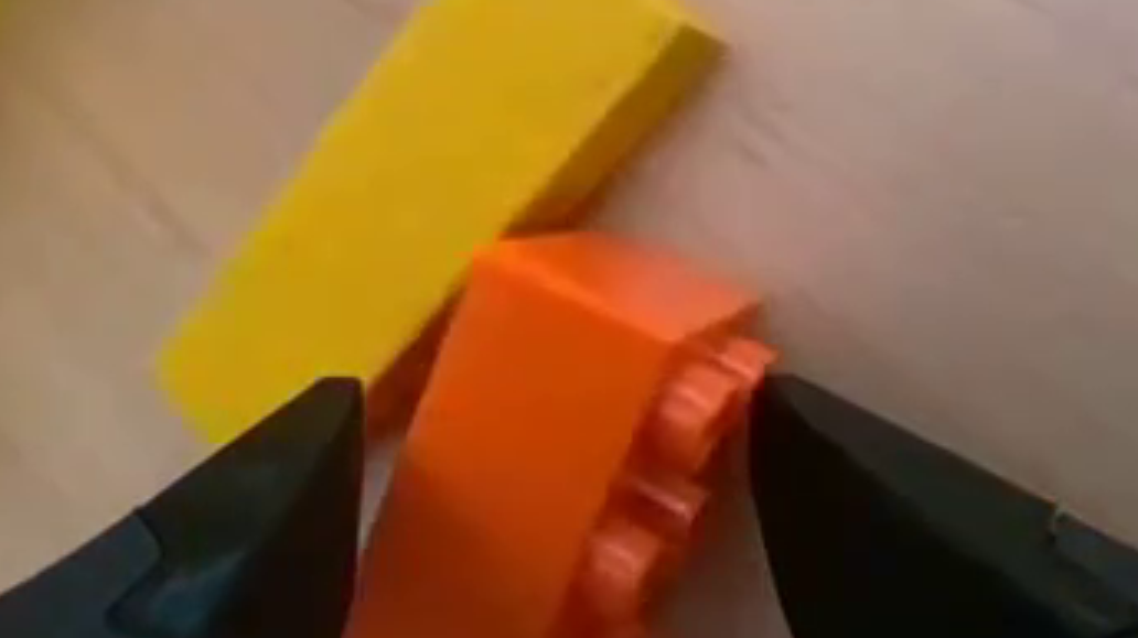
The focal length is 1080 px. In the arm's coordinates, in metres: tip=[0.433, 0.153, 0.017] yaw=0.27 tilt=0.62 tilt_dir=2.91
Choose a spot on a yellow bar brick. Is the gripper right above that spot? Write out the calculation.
Yellow bar brick: pixel (425, 196)
Where the gripper would land: (579, 426)
Error right in the image ≈ -0.020 m
Error up in the image ≈ 0.023 m
Image right, in the arm's axes = (cos(yaw), sin(yaw)) = (cos(0.27), sin(0.27)) = (0.964, 0.267)
Image up, in the arm's axes = (-sin(yaw), cos(yaw)) = (-0.267, 0.964)
Move = error right × image right + error up × image up = -0.020 × (0.964, 0.267) + 0.023 × (-0.267, 0.964) = (-0.025, 0.017) m
New position = tip + move = (0.433, 0.153) + (-0.025, 0.017) = (0.408, 0.170) m
Distance to move = √((-0.025)² + 0.017²) = 0.030 m
Lined up (within 0.02 m)? 0.030 ≥ 0.02, so no
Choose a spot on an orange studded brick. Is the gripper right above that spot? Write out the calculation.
Orange studded brick: pixel (557, 527)
Where the gripper would land: (579, 426)
Error right in the image ≈ 0.005 m, after correcting for the viewing angle (in raw pixels, the point is left of the landing spot)
Error up in the image ≈ -0.005 m
Image right, in the arm's axes = (cos(yaw), sin(yaw)) = (cos(0.27), sin(0.27)) = (0.964, 0.267)
Image up, in the arm's axes = (-sin(yaw), cos(yaw)) = (-0.267, 0.964)
Move = error right × image right + error up × image up = 0.005 × (0.964, 0.267) + (-0.005) × (-0.267, 0.964) = (0.006, -0.003) m
New position = tip + move = (0.433, 0.153) + (0.006, -0.003) = (0.439, 0.150) m
Distance to move = √(0.006² + (-0.003)²) = 0.007 m
Lined up (within 0.02 m)? 0.007 < 0.02, so yes
